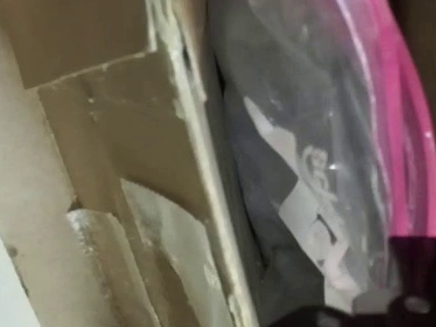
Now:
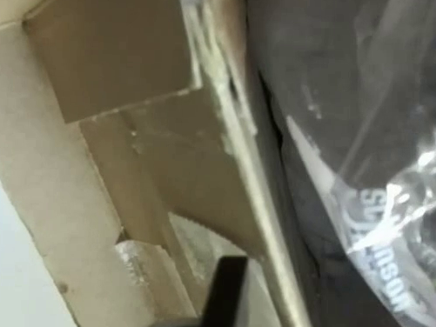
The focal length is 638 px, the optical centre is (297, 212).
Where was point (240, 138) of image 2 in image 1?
[191, 104]
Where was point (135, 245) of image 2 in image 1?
[86, 214]
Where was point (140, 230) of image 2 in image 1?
[92, 199]
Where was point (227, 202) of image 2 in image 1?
[176, 167]
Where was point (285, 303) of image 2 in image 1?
[226, 264]
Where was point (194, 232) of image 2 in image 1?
[144, 198]
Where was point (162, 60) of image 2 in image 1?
[122, 27]
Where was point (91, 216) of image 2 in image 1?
[44, 183]
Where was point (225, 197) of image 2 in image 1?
[174, 163]
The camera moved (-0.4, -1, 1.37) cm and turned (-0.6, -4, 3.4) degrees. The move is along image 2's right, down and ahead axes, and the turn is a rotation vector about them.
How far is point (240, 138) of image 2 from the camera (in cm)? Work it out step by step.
Match in image 1: (191, 104)
Lens distortion: small
Corrected for the turn = (191, 104) rotated by (0.6, 4, -3.4) degrees = (230, 103)
Parallax in y = 103 - 138 = -35 px
Pixels from centre = 103 - 212 = -109 px
Depth = (focal length * move down - pixels from centre * move ahead) / parallax = (638 * (-1) - (-109) * 1.37) / (-35) = (-638 - (-149.33)) / (-35) = -488.67 / (-35) = 14.0 cm
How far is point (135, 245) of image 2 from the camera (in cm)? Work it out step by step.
Match in image 1: (86, 214)
Lens distortion: small
Corrected for the turn = (86, 214) rotated by (0.6, 4, -3.4) degrees = (135, 218)
Parallax in y = 218 - 245 = -27 px
Pixels from centre = 218 - 212 = 6 px
Depth = (focal length * move down - pixels from centre * move ahead) / parallax = (638 * (-1) - 6 * 1.37) / (-27) = (-638 - 8.22) / (-27) = -646.22 / (-27) = 23.9 cm
